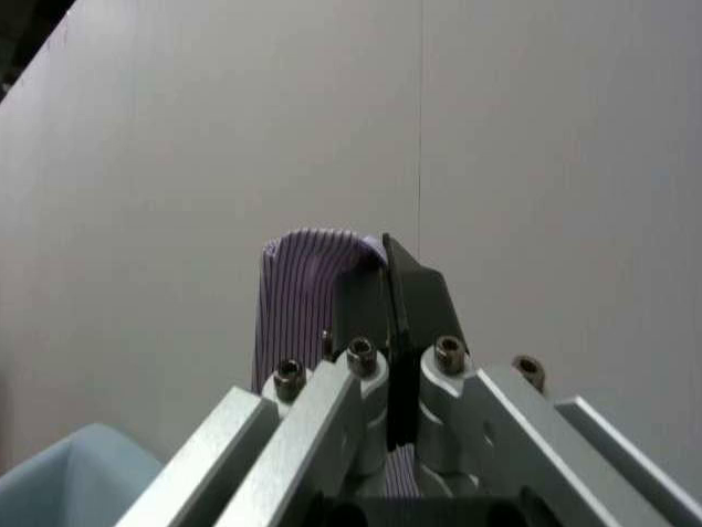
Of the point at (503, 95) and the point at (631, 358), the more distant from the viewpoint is the point at (503, 95).
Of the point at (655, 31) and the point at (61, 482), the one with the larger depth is the point at (61, 482).
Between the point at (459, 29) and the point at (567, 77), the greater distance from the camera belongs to the point at (459, 29).
